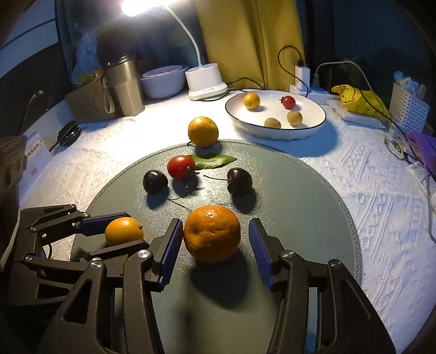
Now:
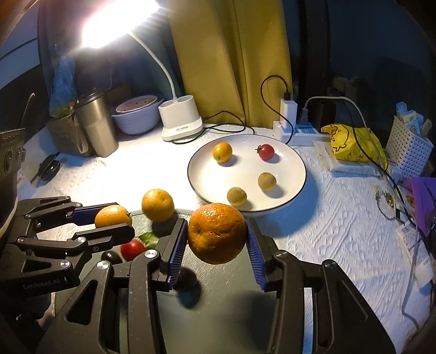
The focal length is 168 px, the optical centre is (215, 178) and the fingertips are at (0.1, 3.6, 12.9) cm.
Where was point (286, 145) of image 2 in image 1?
[304, 97]
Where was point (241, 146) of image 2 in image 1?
[266, 99]
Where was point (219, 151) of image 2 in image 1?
[249, 99]
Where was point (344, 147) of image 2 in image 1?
[352, 100]
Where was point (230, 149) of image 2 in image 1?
[258, 98]
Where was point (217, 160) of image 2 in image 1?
[247, 106]
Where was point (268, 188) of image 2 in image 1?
[296, 122]
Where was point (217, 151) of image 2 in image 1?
[248, 99]
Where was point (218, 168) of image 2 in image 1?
[249, 112]
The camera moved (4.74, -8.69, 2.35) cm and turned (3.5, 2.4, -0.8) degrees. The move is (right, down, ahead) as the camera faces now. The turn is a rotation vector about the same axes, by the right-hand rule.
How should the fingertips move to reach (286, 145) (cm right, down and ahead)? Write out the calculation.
In image 1: (304, 97)
Lens distortion: too large to triangulate
Depth ≈ 27.2 cm
Right of the camera ≈ 12.3 cm
Down from the camera ≈ -5.7 cm
Offset = (right, down, depth) − fingertips = (12.3, -5.7, 27.2) − (0.1, 3.6, 12.9) = (12.2, -9.3, 14.3) cm
Is that point where the fingertips would close? no
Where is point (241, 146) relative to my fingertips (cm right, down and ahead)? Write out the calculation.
In image 1: (266, 99)
Lens distortion: too large to triangulate
Depth ≈ 30.6 cm
Right of the camera = (x − centre x) × depth / focal length = (241 − 215) × 30.6 / 168 = 4.7 cm
Down from the camera = (y − centre y) × depth / focal length = (146 − 178) × 30.6 / 168 = -5.8 cm
Offset = (right, down, depth) − fingertips = (4.7, -5.8, 30.6) − (0.1, 3.6, 12.9) = (4.6, -9.4, 17.7) cm
Is that point where the fingertips would close? no
